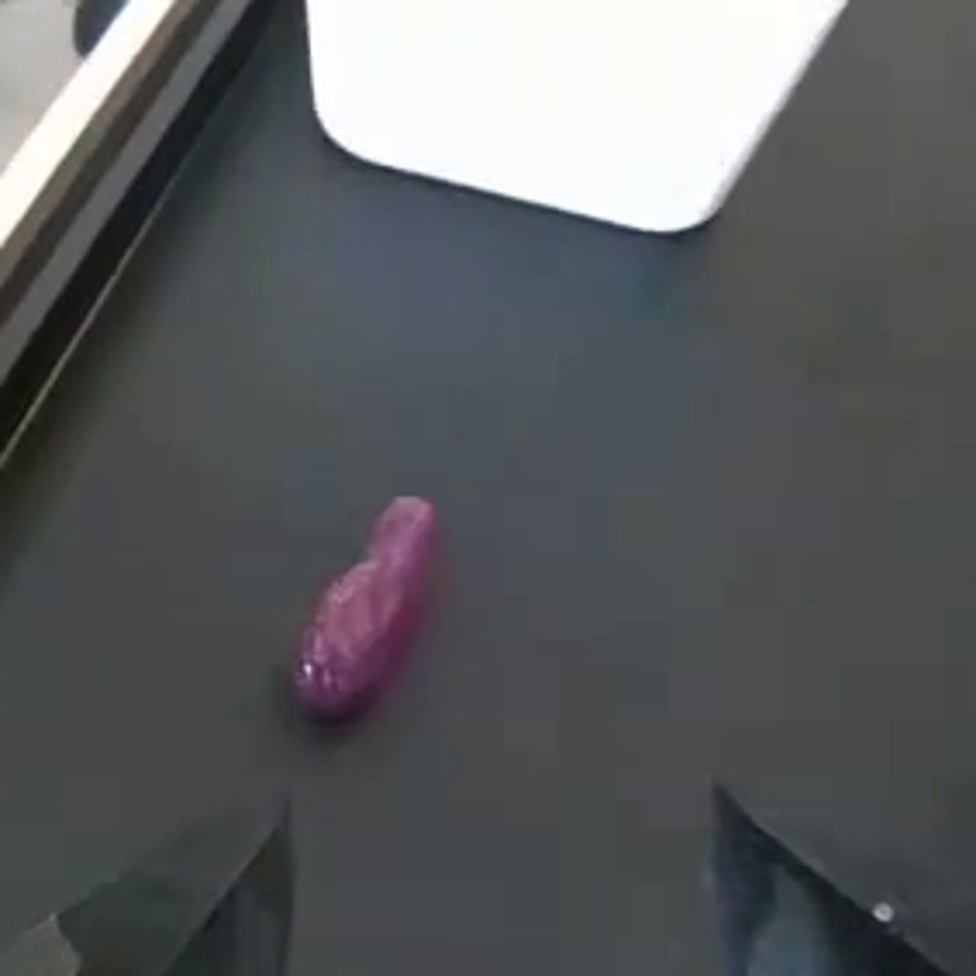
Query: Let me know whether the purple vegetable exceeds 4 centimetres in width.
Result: nope
